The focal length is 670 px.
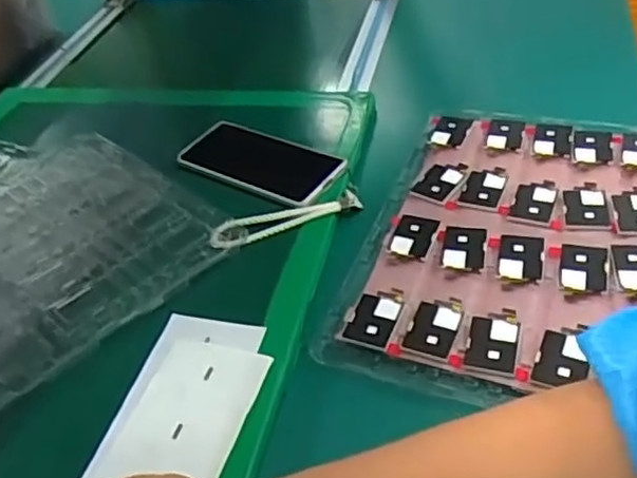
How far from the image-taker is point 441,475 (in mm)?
308

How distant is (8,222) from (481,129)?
451 millimetres

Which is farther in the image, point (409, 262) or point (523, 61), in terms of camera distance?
point (523, 61)

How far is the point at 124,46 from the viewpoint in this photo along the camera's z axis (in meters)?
1.034

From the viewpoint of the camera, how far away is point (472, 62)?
3.436 ft

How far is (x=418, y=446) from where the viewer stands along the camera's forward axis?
33.2 centimetres

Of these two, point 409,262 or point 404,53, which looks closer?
point 409,262

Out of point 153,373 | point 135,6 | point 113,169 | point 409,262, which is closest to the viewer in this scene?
point 153,373

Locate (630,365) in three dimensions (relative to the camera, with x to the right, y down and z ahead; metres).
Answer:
(0.136, 0.055, 0.295)

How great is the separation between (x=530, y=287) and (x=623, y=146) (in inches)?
8.03

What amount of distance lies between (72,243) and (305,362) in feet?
0.731

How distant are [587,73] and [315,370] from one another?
2.699 feet

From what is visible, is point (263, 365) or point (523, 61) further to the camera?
point (523, 61)

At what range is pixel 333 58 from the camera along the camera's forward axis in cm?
106.8

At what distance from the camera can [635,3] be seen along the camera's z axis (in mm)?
1288

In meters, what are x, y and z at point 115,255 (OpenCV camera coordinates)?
(-0.166, 0.014, 0.544)

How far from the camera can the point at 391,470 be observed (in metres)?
0.321

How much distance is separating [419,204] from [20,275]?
342mm

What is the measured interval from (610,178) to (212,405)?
0.389 metres

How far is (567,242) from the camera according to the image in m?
0.541

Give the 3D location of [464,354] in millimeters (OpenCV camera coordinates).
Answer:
(103, 81, 476)

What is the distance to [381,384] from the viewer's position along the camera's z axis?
18.66 inches

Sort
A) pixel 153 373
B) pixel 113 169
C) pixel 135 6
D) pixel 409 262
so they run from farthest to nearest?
pixel 135 6, pixel 113 169, pixel 409 262, pixel 153 373
